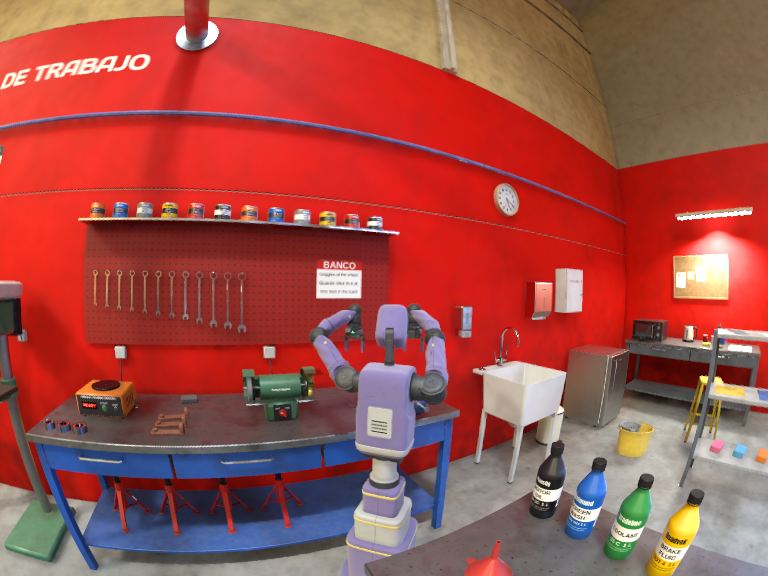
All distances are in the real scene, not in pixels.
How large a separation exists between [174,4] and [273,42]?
95.1cm

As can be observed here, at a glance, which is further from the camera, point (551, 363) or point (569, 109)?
point (569, 109)

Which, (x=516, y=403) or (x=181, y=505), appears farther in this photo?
(x=516, y=403)

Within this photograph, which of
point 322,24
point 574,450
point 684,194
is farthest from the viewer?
point 684,194

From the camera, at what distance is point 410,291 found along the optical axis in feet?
7.55

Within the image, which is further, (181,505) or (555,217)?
(555,217)

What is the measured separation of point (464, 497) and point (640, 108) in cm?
586.5

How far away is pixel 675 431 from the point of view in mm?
2267

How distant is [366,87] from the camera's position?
2.12m

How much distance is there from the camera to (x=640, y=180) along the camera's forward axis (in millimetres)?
3708

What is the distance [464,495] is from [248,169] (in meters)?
2.70

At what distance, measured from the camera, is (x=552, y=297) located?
10.120 ft

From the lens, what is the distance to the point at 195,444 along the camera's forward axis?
3.480 ft

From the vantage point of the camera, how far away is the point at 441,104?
242.6 centimetres

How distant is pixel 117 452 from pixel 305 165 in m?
1.91

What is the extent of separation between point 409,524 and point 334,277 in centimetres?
147.2

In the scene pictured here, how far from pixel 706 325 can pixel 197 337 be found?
561.8 centimetres

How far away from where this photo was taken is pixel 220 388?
1724 mm

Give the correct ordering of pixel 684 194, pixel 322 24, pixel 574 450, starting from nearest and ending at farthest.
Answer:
pixel 322 24
pixel 574 450
pixel 684 194

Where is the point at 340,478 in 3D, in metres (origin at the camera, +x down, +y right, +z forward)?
(1.326, -0.303, 1.963)

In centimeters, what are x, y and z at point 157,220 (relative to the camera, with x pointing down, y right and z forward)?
(-36.7, -123.0, 142.6)

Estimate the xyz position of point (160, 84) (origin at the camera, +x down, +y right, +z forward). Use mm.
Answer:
(-1339, -1471, 1461)

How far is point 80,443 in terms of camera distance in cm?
80.0
